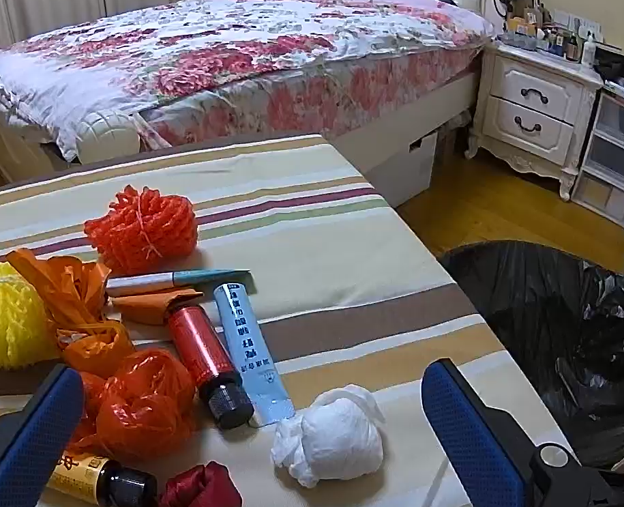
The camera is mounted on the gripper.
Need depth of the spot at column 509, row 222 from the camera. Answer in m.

1.476 m.

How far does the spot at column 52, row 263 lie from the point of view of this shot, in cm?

19.9 cm.

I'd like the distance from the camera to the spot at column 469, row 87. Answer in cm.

161.5 cm.

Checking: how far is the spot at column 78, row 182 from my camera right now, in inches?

14.8 in.

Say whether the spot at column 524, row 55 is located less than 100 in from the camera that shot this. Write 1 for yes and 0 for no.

1

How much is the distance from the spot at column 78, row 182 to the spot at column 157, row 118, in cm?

26.0 cm.

